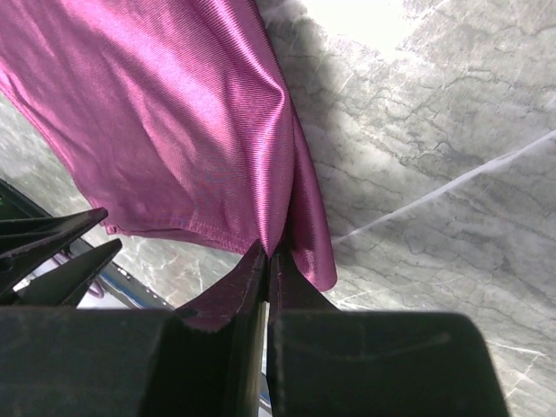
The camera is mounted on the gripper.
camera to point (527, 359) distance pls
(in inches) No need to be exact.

Roughly 6in

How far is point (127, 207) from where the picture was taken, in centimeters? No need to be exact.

Roughly 27cm

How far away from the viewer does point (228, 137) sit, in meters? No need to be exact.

Roughly 0.15m

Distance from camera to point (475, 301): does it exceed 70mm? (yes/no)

Yes

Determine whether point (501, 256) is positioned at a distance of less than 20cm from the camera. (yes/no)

Yes

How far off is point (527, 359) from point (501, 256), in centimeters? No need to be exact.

Roughly 6cm

